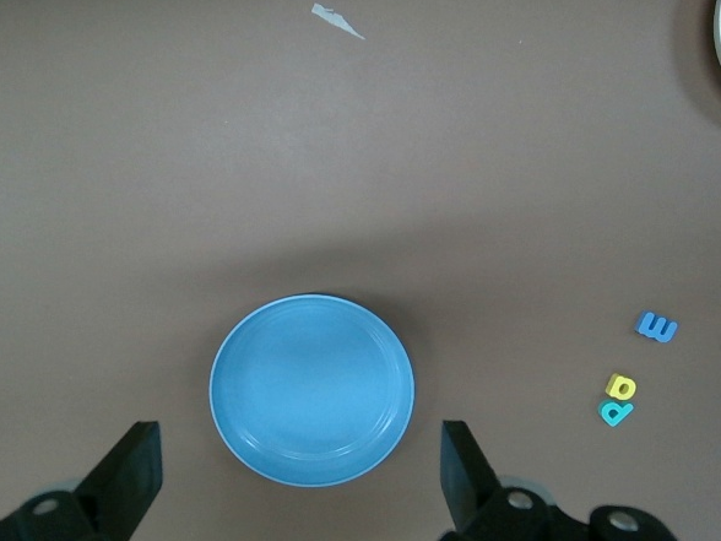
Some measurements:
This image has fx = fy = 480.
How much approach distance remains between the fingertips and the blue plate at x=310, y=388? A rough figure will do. 30 cm
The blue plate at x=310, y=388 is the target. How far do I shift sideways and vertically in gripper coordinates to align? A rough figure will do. left: 1 cm / down: 10 cm
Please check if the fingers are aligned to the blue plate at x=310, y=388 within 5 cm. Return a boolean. false
